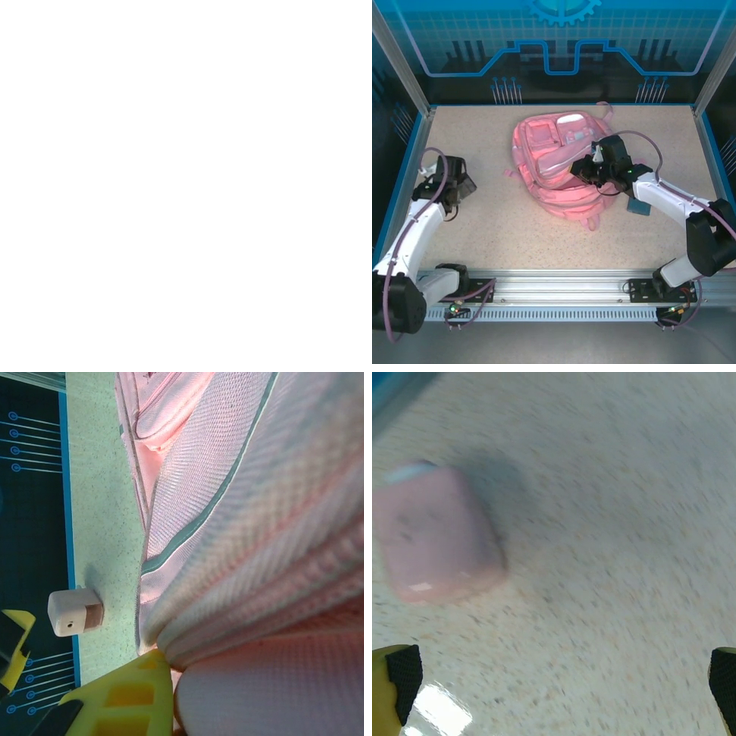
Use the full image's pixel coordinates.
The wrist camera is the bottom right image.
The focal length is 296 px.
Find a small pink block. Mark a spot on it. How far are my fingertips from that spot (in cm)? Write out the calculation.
Where the fingertips would meet: pixel (562, 662), depth ≈ 9.3 cm
Small pink block: pixel (433, 542), depth ≈ 14.5 cm
Ahead = object depth - fingertip depth = 14.5 - 9.3 = 5.2 cm
Right of the fingertips ≈ -6.3 cm
Down from the fingertips ≈ -3.9 cm
Distance = √(ahead² + right² + down²) = √(5.2² + (-6.3)² + (-3.9)²) = 9.1 cm
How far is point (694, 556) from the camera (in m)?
0.232
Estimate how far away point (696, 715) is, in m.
0.214
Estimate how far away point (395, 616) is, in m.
0.215
